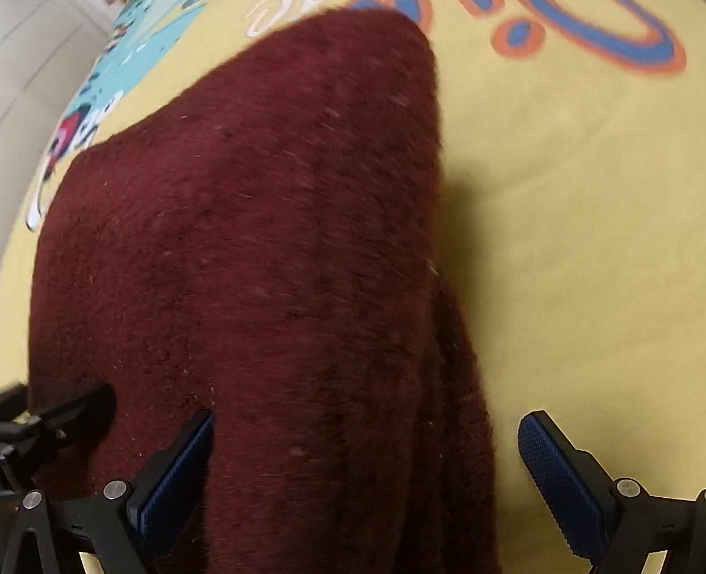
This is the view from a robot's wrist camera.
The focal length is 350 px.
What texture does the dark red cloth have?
It has a soft, fuzzy texture.
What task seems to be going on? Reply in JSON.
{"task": "folding or handling a dark red cloth"}
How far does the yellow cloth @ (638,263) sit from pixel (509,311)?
5.7 centimeters
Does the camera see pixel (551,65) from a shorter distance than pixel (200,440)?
No
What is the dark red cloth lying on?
It is lying on a yellow fabric surface with colourful printed designs.
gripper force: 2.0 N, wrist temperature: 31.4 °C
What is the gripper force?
The gripper force is 2.0 N.
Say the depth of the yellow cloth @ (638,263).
9.9 centimeters
